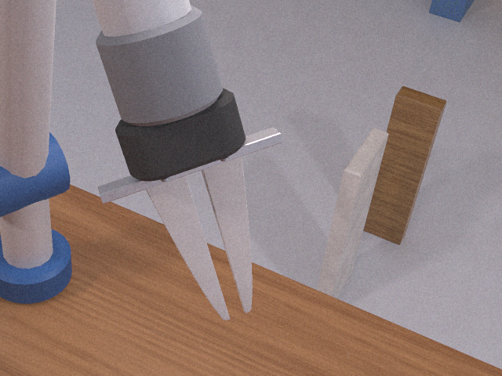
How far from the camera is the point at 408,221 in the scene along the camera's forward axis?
2023 millimetres

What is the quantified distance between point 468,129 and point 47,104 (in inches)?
79.11

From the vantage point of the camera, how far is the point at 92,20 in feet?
9.004

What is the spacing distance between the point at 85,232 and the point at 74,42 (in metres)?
1.878

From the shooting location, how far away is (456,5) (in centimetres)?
296.9

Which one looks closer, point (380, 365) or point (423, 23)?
point (380, 365)

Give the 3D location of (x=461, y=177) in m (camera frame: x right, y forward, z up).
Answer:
(0.594, 2.294, 0.030)

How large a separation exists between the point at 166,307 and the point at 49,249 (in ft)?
0.415

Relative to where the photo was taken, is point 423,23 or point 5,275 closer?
point 5,275

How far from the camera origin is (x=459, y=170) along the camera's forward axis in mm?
2318

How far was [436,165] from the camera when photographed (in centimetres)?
232.4

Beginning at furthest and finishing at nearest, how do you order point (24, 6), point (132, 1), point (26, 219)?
1. point (26, 219)
2. point (24, 6)
3. point (132, 1)

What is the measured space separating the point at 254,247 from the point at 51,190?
1298mm

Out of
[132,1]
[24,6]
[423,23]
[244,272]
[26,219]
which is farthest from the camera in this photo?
[423,23]

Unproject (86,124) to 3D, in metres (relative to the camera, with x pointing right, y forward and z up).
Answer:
(-0.466, 2.305, 0.181)

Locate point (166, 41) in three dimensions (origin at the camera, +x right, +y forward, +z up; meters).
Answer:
(-0.041, 0.395, 0.071)

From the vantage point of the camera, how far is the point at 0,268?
76.8cm

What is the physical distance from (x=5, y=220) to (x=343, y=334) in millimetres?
337

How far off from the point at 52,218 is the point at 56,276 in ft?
0.384

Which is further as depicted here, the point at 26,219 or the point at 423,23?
the point at 423,23

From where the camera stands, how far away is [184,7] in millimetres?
405

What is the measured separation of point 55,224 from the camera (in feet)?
2.855

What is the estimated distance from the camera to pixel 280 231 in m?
2.049
